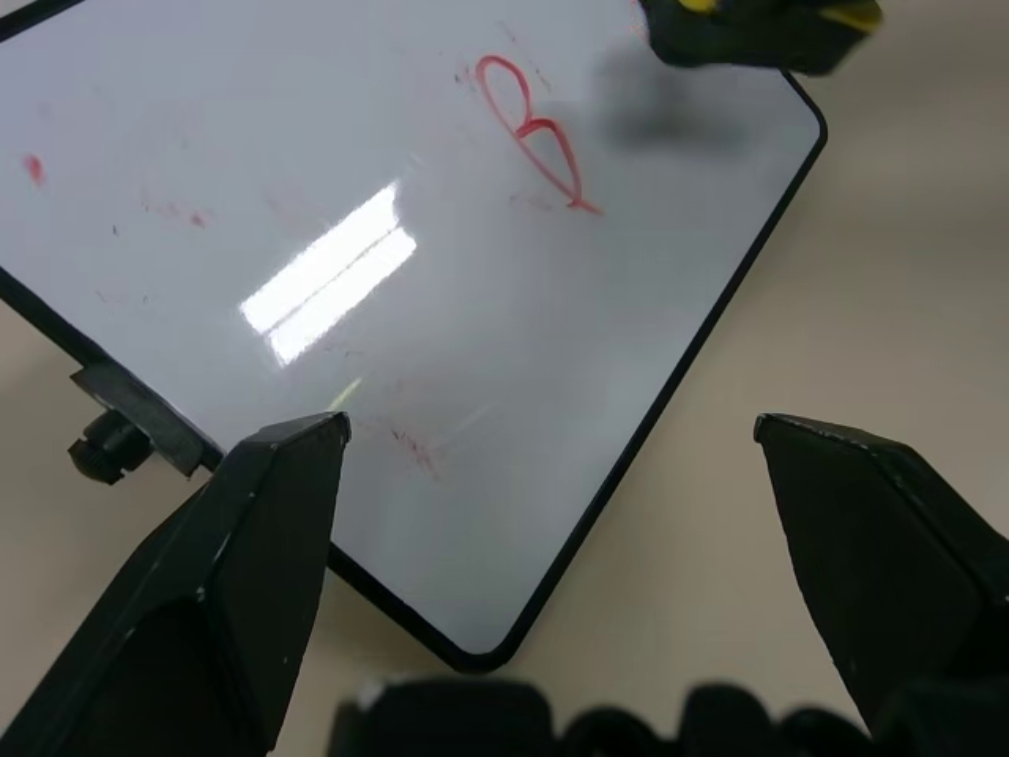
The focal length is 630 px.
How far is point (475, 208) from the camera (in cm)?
19.4
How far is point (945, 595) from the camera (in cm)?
6.2
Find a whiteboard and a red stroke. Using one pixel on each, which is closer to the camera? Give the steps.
Whiteboard: pixel (300, 205), depth ≈ 16.9 cm
Red stroke: pixel (530, 125), depth ≈ 21.0 cm
Comparison: 16.9 < 21.0
Closer to the camera: whiteboard
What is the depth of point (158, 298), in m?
0.15
